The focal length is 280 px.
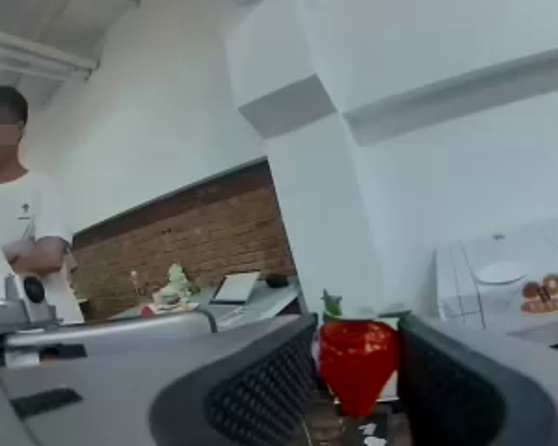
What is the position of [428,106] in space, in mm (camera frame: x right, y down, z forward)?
(591, -466, 953)

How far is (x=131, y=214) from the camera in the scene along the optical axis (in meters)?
1.89

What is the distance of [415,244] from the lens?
3.602ft

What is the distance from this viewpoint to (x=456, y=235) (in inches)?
39.73

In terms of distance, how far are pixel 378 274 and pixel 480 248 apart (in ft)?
1.30

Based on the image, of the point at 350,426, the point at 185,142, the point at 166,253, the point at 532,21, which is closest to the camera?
the point at 532,21

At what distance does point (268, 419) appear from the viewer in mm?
84

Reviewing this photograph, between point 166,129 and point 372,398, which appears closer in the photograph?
point 372,398

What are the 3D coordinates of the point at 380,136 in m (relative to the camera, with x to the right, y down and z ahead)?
(0.414, -0.359, 1.075)

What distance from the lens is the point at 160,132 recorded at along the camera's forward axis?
4.989 feet

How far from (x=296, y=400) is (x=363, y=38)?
46.55 inches

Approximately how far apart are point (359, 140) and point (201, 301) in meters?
1.04

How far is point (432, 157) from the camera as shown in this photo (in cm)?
99.0

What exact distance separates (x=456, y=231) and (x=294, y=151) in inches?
29.55

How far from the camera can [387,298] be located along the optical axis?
1.08 meters

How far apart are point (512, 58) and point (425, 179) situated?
597 mm

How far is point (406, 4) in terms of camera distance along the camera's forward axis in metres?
0.81

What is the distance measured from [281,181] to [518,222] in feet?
3.29

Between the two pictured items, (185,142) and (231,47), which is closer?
(231,47)

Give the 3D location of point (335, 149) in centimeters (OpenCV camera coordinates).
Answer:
(20.8, -27.7, 102.3)

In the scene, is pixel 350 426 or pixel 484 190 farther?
pixel 350 426

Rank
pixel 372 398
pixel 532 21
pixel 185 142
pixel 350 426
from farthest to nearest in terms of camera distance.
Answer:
pixel 185 142
pixel 350 426
pixel 532 21
pixel 372 398

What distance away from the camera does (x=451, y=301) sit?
0.64 metres
